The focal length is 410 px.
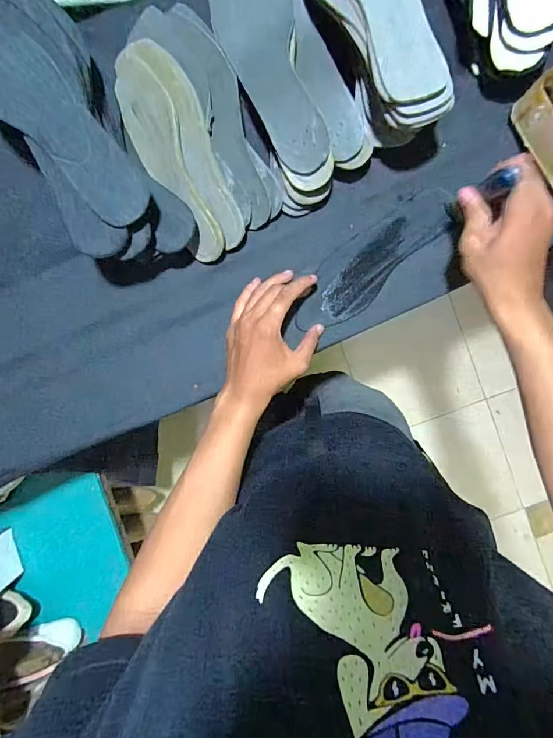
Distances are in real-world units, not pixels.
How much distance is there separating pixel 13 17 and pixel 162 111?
146 mm

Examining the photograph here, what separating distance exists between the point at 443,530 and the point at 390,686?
17.4 centimetres

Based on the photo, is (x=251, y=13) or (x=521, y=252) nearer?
(x=521, y=252)

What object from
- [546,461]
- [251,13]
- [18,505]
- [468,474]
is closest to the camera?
[546,461]

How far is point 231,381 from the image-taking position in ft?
1.529

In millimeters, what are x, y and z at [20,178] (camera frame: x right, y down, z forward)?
(-313, -232, 494)

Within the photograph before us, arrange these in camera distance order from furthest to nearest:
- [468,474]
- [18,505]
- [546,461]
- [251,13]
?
[468,474] > [18,505] > [251,13] > [546,461]

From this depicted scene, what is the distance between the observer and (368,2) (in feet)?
1.243

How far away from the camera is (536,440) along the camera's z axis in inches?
14.88

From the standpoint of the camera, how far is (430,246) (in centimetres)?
49.5

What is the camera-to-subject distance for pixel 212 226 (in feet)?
1.512

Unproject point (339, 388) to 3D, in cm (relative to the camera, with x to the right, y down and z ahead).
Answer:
(11.6, 3.6, 74.8)

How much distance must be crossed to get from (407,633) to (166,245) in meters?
0.407

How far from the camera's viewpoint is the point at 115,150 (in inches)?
15.33

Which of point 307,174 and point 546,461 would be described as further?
point 307,174

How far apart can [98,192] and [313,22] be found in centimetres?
30.6

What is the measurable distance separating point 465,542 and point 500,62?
0.482m

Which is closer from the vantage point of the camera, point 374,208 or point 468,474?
point 374,208

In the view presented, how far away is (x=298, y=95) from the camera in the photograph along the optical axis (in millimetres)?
415

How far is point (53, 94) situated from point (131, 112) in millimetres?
113

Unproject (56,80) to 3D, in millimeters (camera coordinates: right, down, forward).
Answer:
(-206, -270, 380)

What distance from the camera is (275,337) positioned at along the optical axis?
0.437 meters

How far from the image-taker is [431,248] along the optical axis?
0.495 m
